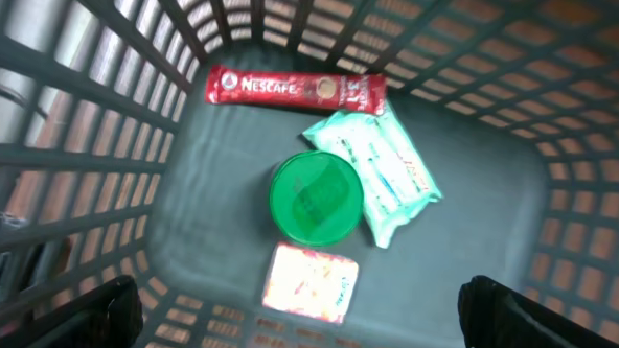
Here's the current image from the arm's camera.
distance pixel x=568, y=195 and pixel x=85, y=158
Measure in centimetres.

38.6cm

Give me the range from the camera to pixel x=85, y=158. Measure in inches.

6.6in

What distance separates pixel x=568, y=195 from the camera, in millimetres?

317mm

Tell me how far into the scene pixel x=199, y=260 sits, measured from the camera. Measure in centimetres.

29.9cm

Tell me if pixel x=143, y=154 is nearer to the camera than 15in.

Yes

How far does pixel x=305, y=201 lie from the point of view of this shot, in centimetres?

22.8cm

